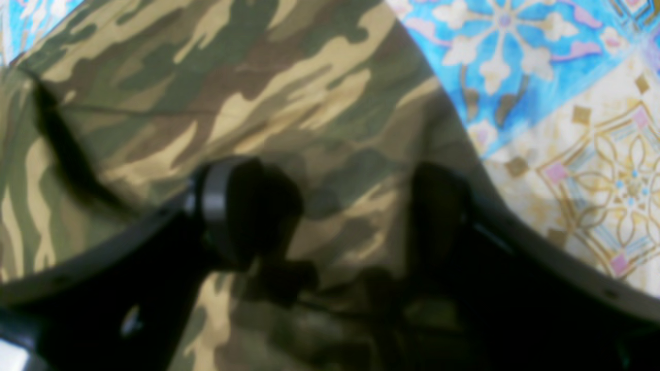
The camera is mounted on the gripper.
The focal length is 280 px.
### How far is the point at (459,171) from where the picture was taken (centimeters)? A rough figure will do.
Roughly 12 cm.

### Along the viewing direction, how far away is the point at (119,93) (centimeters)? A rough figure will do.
Close to 14 cm.

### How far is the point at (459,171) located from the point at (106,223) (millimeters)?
Estimated: 144 mm.

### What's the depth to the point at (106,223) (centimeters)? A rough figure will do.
11 cm from the camera.

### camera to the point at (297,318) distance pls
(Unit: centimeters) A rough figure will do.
11 cm from the camera.

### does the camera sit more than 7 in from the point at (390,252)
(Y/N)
N.

